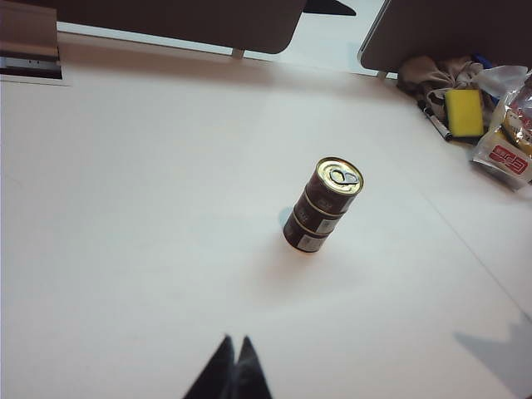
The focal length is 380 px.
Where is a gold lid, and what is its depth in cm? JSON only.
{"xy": [338, 174], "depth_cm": 39.8}
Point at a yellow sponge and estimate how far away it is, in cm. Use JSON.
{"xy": [462, 103], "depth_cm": 82.7}
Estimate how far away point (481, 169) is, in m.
0.783
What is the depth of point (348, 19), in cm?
122.7
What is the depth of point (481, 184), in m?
0.734
